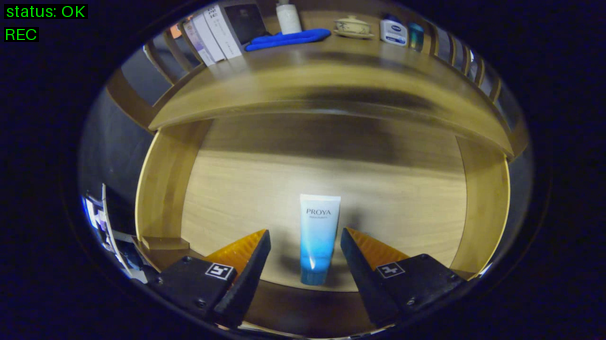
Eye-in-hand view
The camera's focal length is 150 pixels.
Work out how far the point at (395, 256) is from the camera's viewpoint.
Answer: 78 mm from the camera.
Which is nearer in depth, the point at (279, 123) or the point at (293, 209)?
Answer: Going with the point at (293, 209).
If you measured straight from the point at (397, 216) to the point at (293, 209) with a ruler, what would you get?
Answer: Somewhere around 130 mm.
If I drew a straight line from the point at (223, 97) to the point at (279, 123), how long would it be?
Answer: It's about 134 mm.
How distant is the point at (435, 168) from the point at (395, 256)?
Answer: Close to 173 mm.
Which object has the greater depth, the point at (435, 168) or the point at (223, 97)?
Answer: The point at (435, 168), it's more distant.
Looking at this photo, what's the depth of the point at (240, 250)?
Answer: About 94 mm.
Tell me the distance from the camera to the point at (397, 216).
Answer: Roughly 154 mm from the viewpoint.
